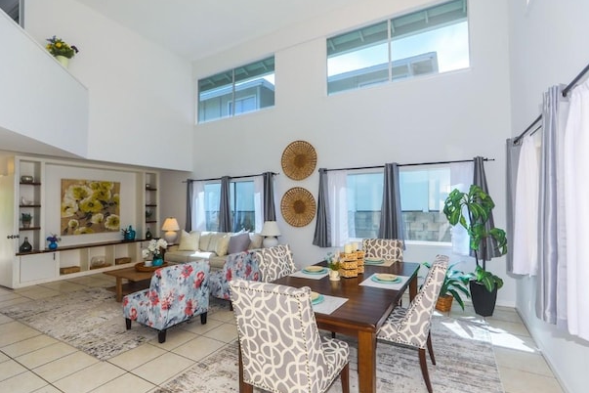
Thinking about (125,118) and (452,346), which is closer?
(452,346)

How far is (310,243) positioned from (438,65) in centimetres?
368

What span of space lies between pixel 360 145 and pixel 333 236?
5.47 ft

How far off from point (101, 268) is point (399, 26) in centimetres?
772

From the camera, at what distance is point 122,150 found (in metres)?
5.88

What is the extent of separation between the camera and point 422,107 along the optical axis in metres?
4.67

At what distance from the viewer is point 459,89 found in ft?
14.5

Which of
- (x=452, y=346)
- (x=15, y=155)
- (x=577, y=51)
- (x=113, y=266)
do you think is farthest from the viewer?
(x=113, y=266)

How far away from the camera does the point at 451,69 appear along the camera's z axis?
4.55 m

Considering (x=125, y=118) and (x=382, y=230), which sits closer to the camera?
(x=382, y=230)

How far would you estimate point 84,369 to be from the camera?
2.66 metres

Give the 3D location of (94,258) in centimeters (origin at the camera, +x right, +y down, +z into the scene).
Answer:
(-443, 138, 659)

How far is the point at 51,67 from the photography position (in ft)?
13.4

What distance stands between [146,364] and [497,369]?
3120mm

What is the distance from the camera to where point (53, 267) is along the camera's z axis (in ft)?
19.1

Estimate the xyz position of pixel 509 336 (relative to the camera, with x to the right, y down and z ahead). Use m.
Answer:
(2.29, 1.49, 3.16)

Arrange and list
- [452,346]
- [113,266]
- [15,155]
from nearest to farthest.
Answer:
[452,346], [15,155], [113,266]

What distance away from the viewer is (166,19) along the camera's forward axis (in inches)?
227

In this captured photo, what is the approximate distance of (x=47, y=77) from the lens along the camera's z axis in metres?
3.99

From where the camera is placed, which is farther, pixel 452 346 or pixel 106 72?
pixel 106 72

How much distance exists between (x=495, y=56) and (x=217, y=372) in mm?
5242

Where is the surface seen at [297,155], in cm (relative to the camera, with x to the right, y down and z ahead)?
(6, -79, 577)

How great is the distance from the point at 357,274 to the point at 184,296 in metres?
1.91
